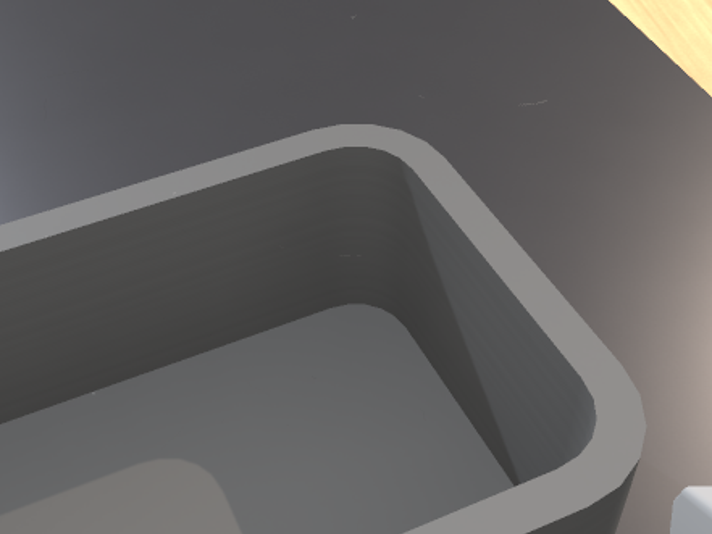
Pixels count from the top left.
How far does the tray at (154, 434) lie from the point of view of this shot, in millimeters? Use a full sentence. The z-distance from the camera to the tray at (154, 434) is 213 mm.
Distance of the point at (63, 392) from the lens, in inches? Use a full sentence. The camera sees the point at (63, 392) at a depth of 8.6 in.
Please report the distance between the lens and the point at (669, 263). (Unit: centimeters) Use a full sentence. From the viewpoint of this photo, the point at (669, 263) is 25.2 cm away.
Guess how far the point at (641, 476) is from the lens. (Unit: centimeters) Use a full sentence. Relative to the camera, the point at (641, 476) sits at a depth of 21.0 cm.
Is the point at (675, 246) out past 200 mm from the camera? Yes
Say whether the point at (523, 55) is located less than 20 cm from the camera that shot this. No
